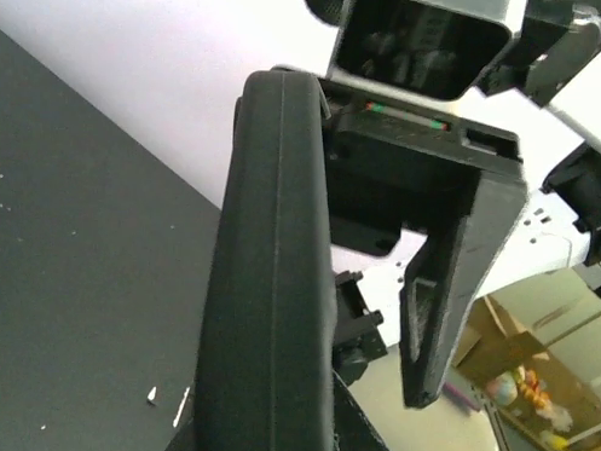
whats closer to the camera the spot at pixel (362, 449) or the spot at pixel (292, 9)
=> The spot at pixel (362, 449).
whats closer to the camera the spot at pixel (473, 342) or the spot at pixel (121, 152)
=> The spot at pixel (121, 152).
whats closer to the camera the spot at pixel (156, 262) or the spot at pixel (258, 412)
=> The spot at pixel (258, 412).
Depth to the spot at pixel (496, 121), please.
=> 0.695 meters.
What is the Euclidean distance between the spot at pixel (121, 152) and the spot at pixel (156, 262)?
=> 0.178 meters.
